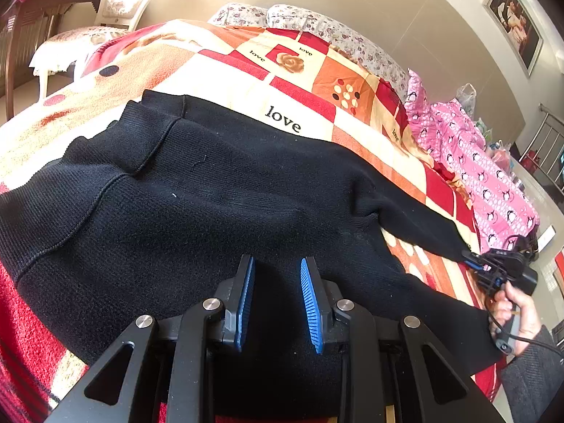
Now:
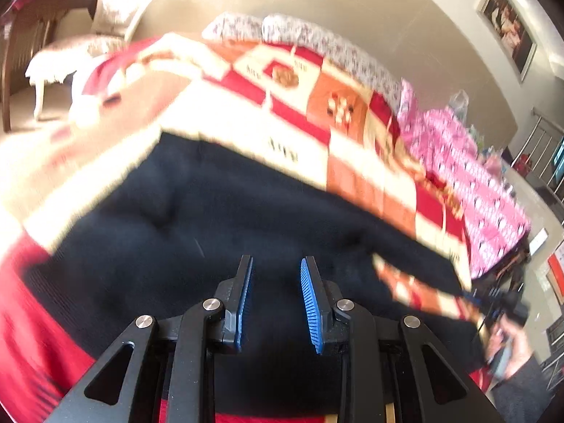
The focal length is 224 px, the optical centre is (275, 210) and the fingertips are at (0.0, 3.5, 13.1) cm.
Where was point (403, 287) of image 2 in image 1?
[416, 268]
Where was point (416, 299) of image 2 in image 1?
[429, 281]
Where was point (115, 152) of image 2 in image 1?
[109, 115]
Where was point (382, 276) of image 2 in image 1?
[394, 254]
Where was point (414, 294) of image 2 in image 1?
[428, 275]
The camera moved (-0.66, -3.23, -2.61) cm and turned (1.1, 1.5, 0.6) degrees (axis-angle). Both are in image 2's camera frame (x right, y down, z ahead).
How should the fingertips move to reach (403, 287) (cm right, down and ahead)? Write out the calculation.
Same point in image 1: (416, 268)
Lens distortion: too large to triangulate
Depth ≈ 25.8 cm
Right of the camera ≈ 17.4 cm
Down from the camera ≈ 10.7 cm
Offset = (right, down, depth) − fingertips = (17.4, 10.7, 25.8) − (0.0, 3.5, 13.1) = (17.4, 7.2, 12.7) cm
Between the fingers? no
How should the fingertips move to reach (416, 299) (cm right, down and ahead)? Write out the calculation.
Same point in image 1: (429, 281)
Lens distortion: too large to triangulate
Depth ≈ 25.5 cm
Right of the camera ≈ 20.0 cm
Down from the camera ≈ 12.8 cm
Offset = (right, down, depth) − fingertips = (20.0, 12.8, 25.5) − (0.0, 3.5, 13.1) = (20.0, 9.3, 12.4) cm
Between the fingers? no
